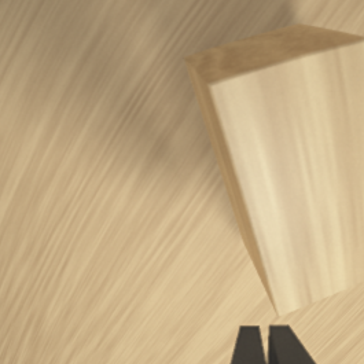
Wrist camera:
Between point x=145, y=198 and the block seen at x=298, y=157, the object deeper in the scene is point x=145, y=198.
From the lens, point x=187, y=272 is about 0.158m away.
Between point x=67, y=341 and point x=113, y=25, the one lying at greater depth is point x=67, y=341.
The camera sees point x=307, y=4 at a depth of 0.116m.
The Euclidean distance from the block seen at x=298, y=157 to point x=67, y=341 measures 0.137m.
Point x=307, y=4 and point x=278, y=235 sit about 0.077m from each other.
